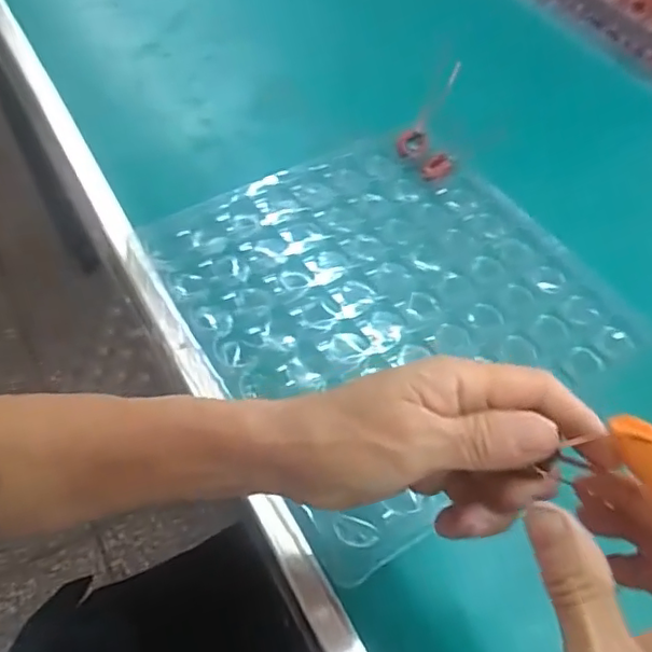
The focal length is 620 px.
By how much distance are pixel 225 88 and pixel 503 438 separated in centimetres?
46.9

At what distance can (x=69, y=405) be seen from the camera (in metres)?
0.321

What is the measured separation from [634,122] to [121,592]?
65.2cm

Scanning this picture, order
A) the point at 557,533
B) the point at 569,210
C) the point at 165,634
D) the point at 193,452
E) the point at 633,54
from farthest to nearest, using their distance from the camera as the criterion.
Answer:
the point at 633,54 > the point at 569,210 > the point at 165,634 > the point at 193,452 > the point at 557,533

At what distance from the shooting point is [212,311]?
1.430 ft

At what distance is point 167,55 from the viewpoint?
0.607m

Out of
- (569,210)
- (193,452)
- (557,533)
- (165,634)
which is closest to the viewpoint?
(557,533)

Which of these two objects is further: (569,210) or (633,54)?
(633,54)

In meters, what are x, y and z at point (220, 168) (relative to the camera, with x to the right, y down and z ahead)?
(-0.089, -0.134, 0.519)

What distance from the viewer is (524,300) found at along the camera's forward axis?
465mm

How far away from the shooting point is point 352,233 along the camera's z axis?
0.487 metres

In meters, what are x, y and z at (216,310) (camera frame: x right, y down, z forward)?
(-0.077, -0.011, 0.437)

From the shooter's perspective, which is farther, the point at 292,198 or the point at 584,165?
the point at 584,165

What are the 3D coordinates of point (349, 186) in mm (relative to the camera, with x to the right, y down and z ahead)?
(21, -117, 513)

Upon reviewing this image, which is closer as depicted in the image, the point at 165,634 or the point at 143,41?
the point at 165,634

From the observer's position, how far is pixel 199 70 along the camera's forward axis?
1.963 ft

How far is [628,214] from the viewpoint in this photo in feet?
1.843

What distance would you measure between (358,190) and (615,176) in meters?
0.266

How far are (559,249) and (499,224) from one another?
5.2 centimetres

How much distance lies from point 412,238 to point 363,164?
0.086 meters

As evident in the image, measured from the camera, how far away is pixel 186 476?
0.976 feet

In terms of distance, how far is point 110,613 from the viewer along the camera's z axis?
496 millimetres

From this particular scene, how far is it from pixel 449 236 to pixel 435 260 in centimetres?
3.0
